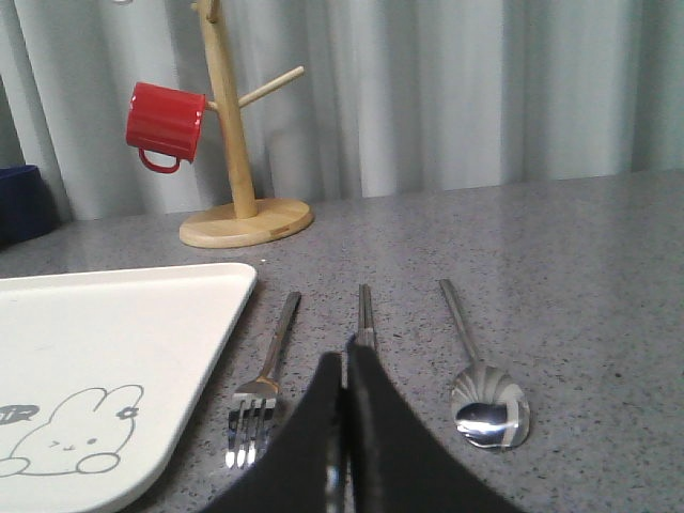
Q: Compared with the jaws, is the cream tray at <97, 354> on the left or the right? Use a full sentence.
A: For alignment with the cream tray at <97, 354>, the direction of travel is left.
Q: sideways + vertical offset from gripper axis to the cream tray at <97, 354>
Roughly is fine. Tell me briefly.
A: Go 0.17 m to the left and 0.12 m down.
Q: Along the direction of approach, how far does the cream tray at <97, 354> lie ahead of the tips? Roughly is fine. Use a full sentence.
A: Projected onto the approach axis, the distance from the fingertips to the cream tray at <97, 354> comes to 0.21 m.
